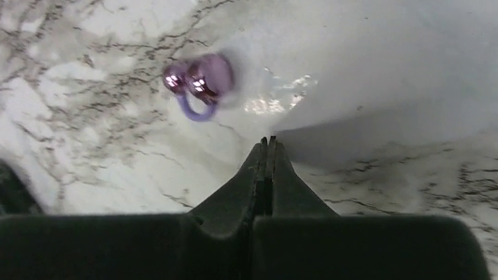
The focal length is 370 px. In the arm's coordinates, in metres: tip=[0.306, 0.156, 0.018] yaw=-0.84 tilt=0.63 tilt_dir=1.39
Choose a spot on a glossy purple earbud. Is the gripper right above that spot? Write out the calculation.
Glossy purple earbud: at (206, 78)
Spot straight below the gripper: (274, 147)
Error right in the picture: about -0.025 m
Error up in the picture: about 0.029 m
Picture right, in the arm's axes = (cos(yaw), sin(yaw)) = (cos(-0.84), sin(-0.84)) = (0.667, -0.745)
Picture up, in the arm's axes = (-sin(yaw), cos(yaw)) = (0.745, 0.667)
Move = error right * picture right + error up * picture up = -0.025 * (0.667, -0.745) + 0.029 * (0.745, 0.667) = (0.005, 0.038) m
Goal = tip + move = (0.306, 0.156) + (0.005, 0.038) = (0.311, 0.194) m
Distance to move = sqrt(0.005^2 + 0.038^2) = 0.038 m
Lined up (within 0.02 m)? 0.038 >= 0.02, so no
